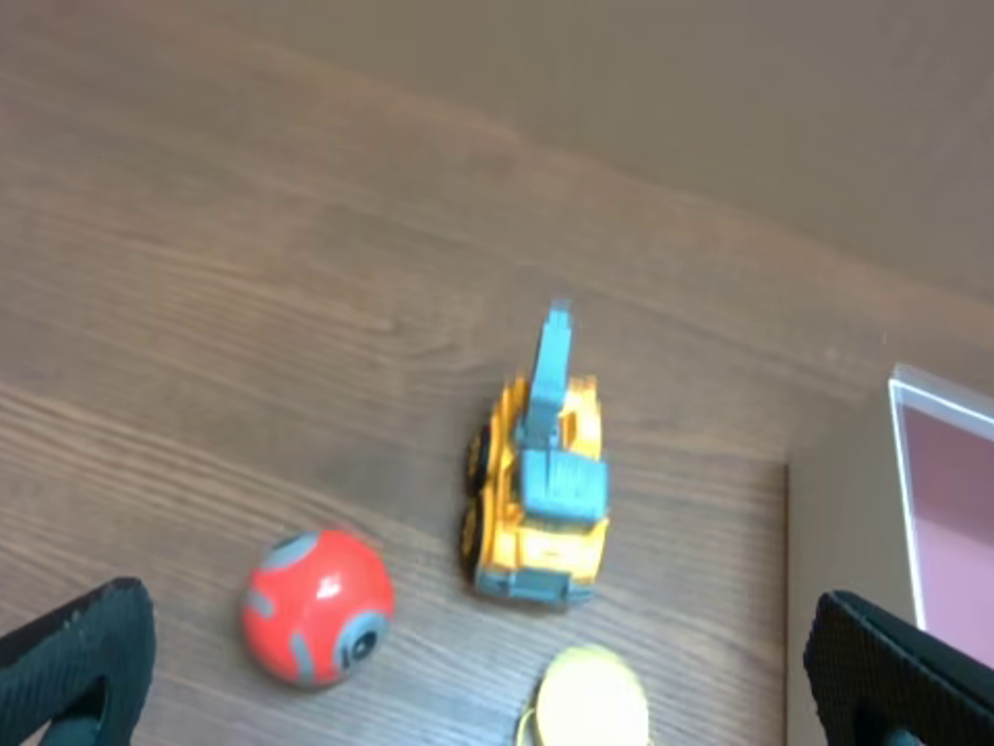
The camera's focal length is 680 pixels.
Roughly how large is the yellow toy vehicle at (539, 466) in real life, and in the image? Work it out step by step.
Physical span ~ 13.5 cm
Edges: (530, 600), (550, 313)
Span in pixels = sqrt((550 - 530)**2 + (600 - 313)**2) = 288 px
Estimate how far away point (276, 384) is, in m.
0.36
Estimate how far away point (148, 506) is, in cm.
30.8
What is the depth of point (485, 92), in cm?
56.1
